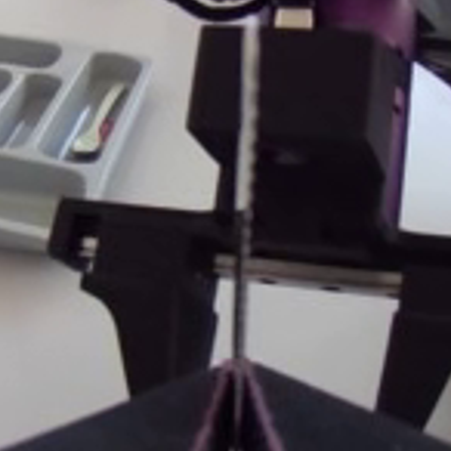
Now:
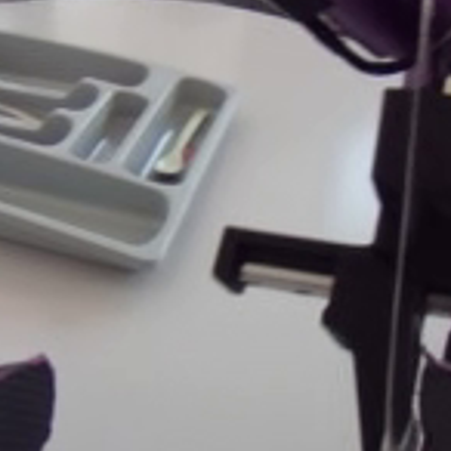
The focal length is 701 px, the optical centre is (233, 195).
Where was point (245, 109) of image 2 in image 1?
[160, 79]
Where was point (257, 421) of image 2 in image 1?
hidden
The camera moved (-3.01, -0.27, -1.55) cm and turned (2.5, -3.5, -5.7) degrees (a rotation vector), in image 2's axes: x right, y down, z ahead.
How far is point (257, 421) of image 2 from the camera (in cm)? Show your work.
Same point in image 1: hidden, so can't triangulate
Depth by eye ≈ 45.4 cm
